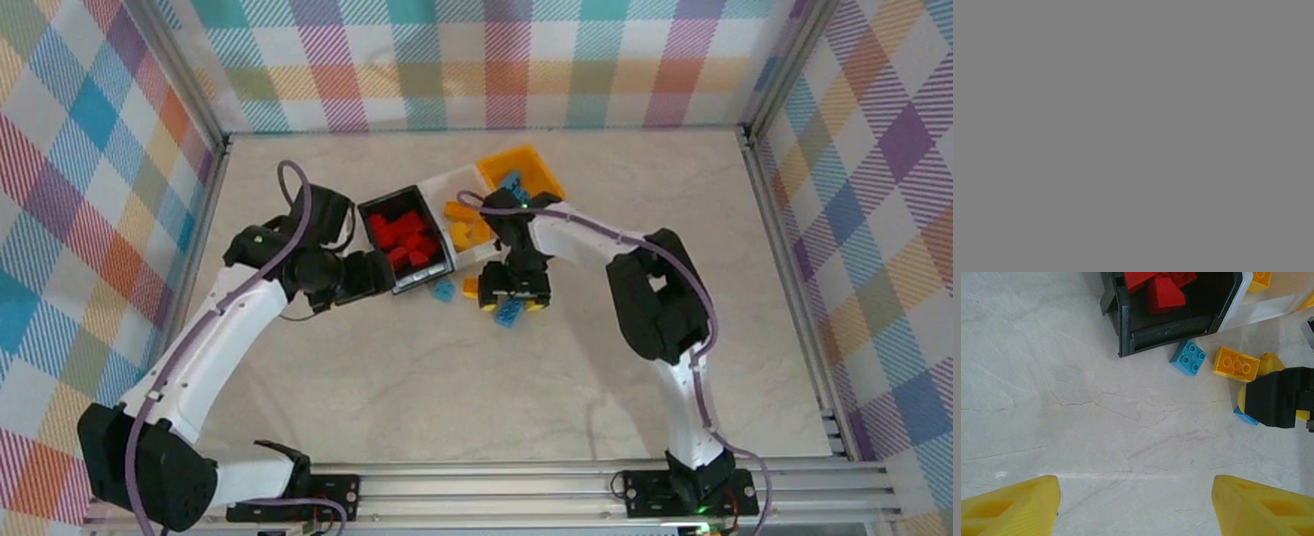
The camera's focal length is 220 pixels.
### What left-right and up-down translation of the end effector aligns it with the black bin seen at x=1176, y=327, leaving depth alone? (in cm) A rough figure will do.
4cm right; 5cm up.

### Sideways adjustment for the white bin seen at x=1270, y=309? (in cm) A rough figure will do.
16cm right.

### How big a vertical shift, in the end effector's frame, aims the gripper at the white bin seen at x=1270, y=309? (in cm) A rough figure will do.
6cm up.

